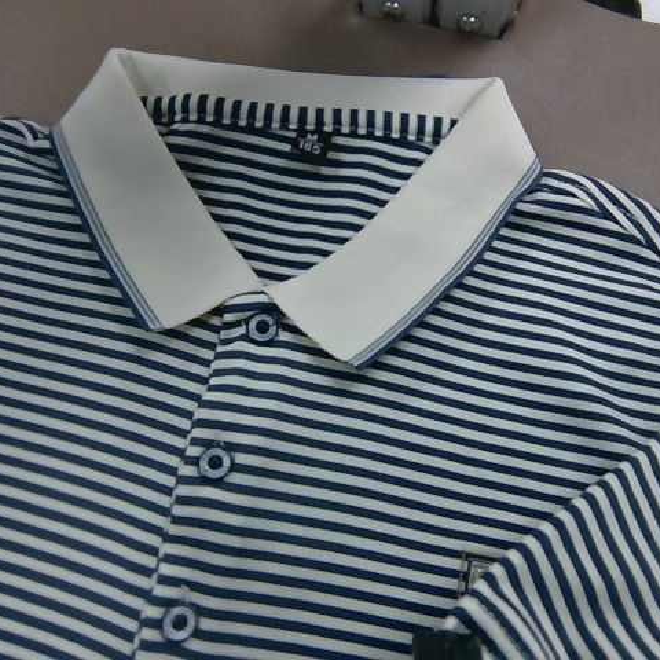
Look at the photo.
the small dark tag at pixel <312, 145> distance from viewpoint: 9.8 in
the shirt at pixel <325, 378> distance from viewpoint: 8.8 in
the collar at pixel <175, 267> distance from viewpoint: 9.2 in
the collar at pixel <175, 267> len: 6.2 in
